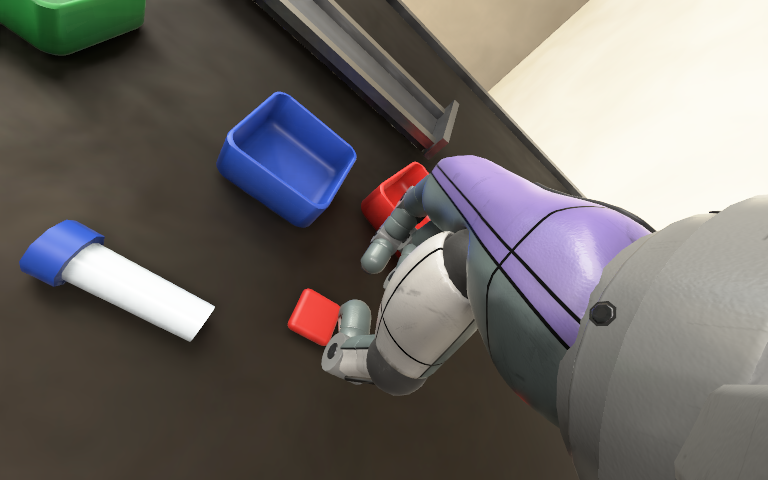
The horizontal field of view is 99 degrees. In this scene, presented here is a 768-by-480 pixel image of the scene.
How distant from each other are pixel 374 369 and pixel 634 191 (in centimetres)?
99.5

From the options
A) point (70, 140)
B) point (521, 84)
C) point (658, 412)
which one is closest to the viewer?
point (658, 412)

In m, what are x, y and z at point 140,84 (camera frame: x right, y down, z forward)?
(-0.159, -0.102, 0.214)

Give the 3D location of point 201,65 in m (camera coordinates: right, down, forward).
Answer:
(-0.139, -0.133, 0.250)

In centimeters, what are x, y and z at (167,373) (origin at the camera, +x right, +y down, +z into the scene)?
(-10.6, 6.5, 16.0)

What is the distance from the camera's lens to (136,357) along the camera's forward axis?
15.6cm

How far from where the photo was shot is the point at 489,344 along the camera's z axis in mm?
75

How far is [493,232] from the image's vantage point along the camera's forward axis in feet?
0.25

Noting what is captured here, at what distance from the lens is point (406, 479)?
21.0 centimetres

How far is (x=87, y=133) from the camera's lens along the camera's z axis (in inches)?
7.22

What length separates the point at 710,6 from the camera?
1031 millimetres

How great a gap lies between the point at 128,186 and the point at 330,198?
0.12 metres

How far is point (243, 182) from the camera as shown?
0.709ft

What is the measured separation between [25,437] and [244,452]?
0.276 feet

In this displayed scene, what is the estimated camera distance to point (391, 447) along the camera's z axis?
0.21 metres

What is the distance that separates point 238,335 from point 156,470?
0.07 meters

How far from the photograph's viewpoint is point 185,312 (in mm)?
158

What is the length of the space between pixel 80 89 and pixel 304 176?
138 mm

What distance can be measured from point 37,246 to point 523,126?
1.74 metres

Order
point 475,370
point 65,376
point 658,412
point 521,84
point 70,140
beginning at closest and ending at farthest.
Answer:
point 658,412, point 65,376, point 70,140, point 475,370, point 521,84

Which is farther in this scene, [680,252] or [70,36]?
[70,36]

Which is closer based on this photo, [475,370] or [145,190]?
[145,190]

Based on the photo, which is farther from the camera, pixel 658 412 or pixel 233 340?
pixel 233 340
